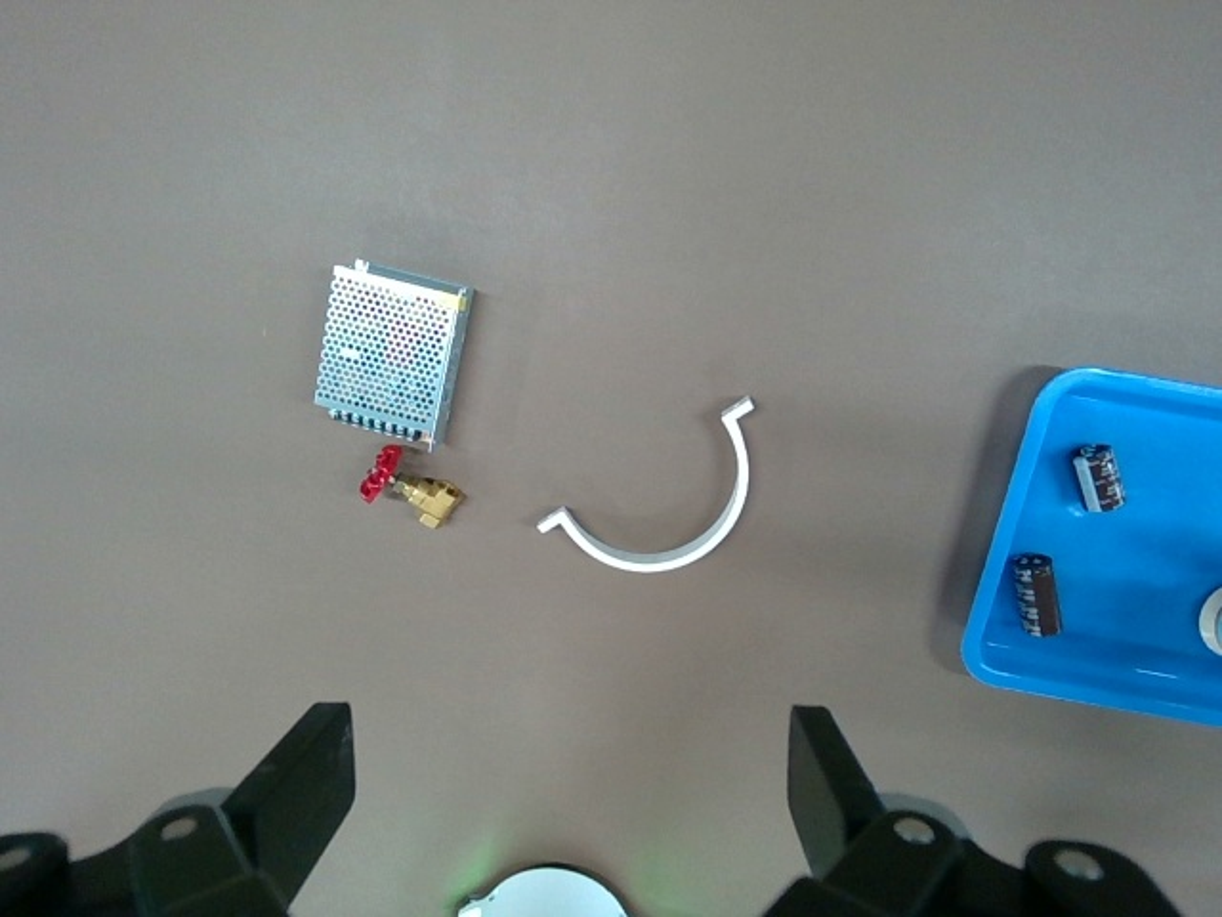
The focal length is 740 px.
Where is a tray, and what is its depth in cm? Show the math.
Location: (1138, 564)
Opposite edges: (1088, 701), (1144, 378)
Size in the image = sqrt((1144 - 1088)^2 + (701 - 378)^2) = 328 px
Physical size ≈ 26.3 cm
Depth = focal length * physical size / size in the image = 740 * 26.3 / 328 = 59.3 cm
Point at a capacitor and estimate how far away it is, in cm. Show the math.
Location: (1033, 568)
Opposite edges: (1030, 555), (1043, 634)
Size in the image = sqrt((1043 - 1030)^2 + (634 - 555)^2) = 80 px
Physical size ≈ 6.6 cm
Depth = focal length * physical size / size in the image = 740 * 6.6 / 80 = 61.0 cm
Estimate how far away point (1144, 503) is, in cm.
58.7
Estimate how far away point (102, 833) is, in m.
0.729
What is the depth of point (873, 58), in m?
0.532
